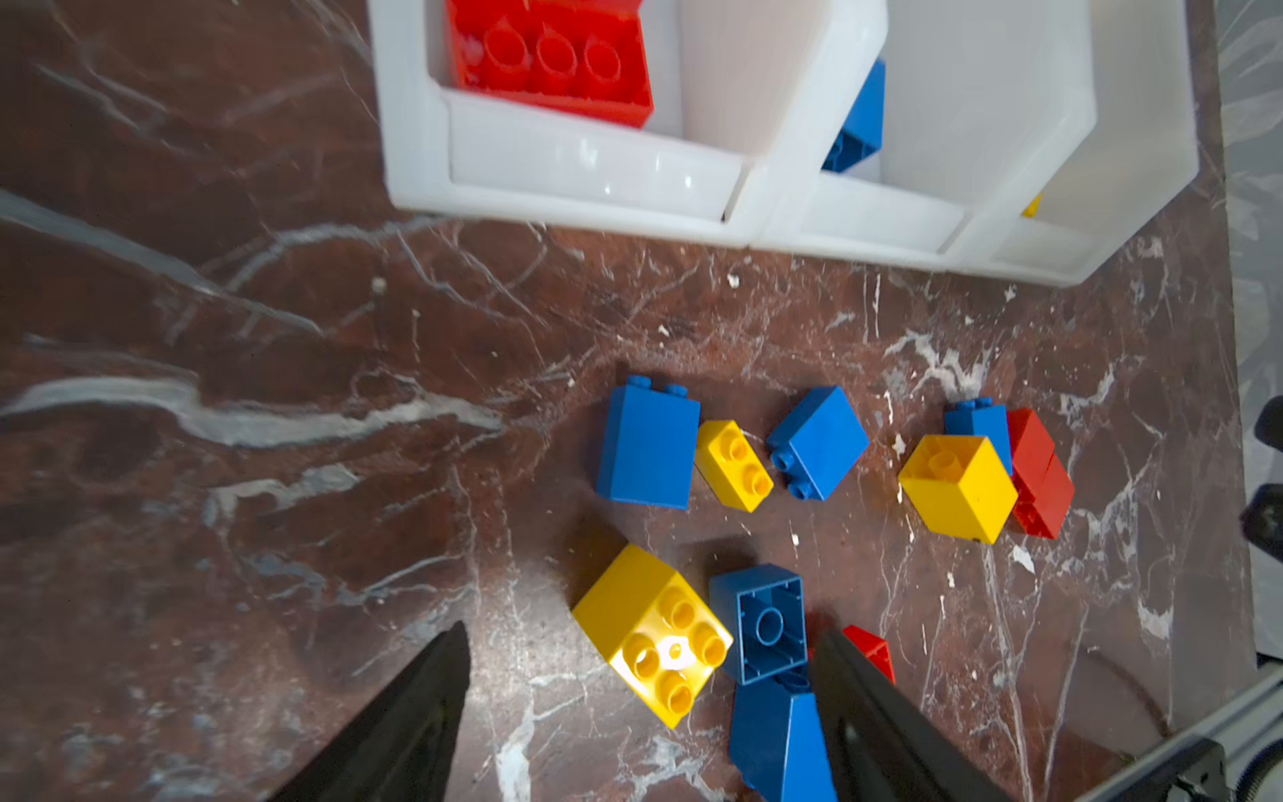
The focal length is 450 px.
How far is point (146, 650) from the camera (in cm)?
11.6
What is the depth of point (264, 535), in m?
0.127
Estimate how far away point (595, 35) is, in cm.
15.1
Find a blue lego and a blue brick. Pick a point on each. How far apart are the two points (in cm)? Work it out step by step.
Blue lego: at (817, 444), depth: about 19.5 cm
Blue brick: at (755, 599), depth: about 17.9 cm
Difference in the image plane: about 6.4 cm
Depth difference = 19.5 - 17.9 = 1.6 cm
Straight-line distance = sqrt(difference in the image plane^2 + depth difference^2) = sqrt(6.4^2 + 1.6^2) = 6.6 cm
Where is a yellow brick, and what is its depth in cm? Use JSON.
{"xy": [657, 633], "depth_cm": 13.4}
